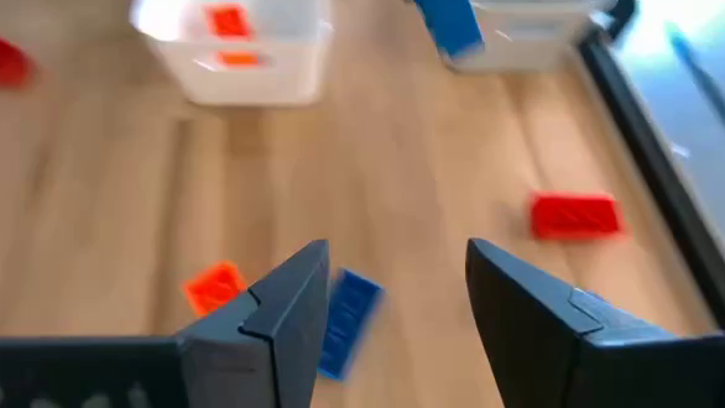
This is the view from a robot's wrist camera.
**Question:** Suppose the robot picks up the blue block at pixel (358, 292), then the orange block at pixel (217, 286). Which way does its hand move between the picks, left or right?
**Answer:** left

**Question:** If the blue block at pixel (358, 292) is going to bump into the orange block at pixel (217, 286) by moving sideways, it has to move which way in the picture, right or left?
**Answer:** left

